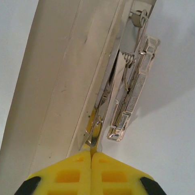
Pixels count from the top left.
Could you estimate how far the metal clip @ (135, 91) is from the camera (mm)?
~102 mm
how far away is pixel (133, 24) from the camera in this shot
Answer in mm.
~93 mm
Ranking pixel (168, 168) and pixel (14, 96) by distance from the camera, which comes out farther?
Pixel (168, 168)
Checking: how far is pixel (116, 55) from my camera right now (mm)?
~95 mm
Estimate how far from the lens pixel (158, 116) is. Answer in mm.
~112 mm
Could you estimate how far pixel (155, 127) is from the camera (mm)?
~113 mm
